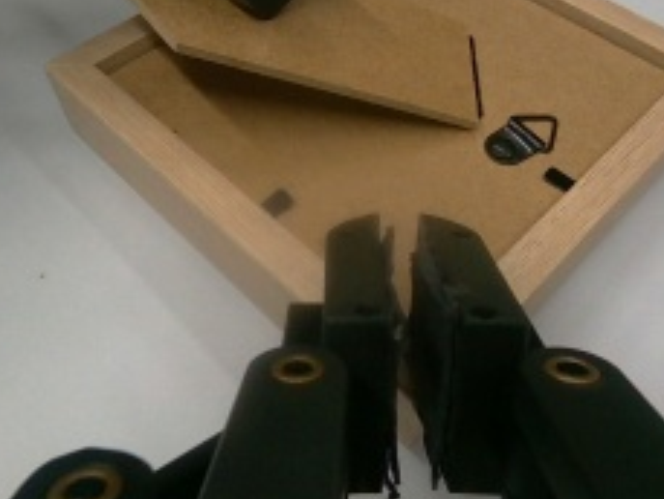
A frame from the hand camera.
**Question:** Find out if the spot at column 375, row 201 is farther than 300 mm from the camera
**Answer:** nope

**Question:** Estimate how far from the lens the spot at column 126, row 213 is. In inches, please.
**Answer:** 6.5 in

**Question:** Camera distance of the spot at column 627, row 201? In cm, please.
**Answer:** 13.8 cm

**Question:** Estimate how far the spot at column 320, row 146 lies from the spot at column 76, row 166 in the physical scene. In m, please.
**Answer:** 0.074 m

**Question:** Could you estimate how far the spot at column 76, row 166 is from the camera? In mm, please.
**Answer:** 173 mm

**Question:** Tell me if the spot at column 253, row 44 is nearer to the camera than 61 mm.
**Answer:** nope

